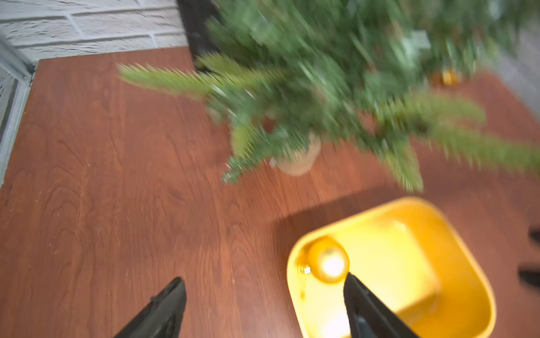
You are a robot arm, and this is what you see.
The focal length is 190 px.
Along the camera's viewing axis, pixel (411, 314) is 0.272m out.
Pixel (140, 277) has a depth from the camera of 0.274m.
Measured in 3D, the distance from pixel (246, 191) to pixel (444, 251) is 0.318m.
Pixel (70, 77) is at a depth of 0.400m.
Pixel (246, 191) is at a depth of 0.330m.
Pixel (89, 158) lies at roughly 0.335m from the camera.
As far as I can tell, pixel (76, 326) is 0.250m from the camera.
The actual distance between pixel (140, 277) and pixel (70, 77) is close to 0.423m.
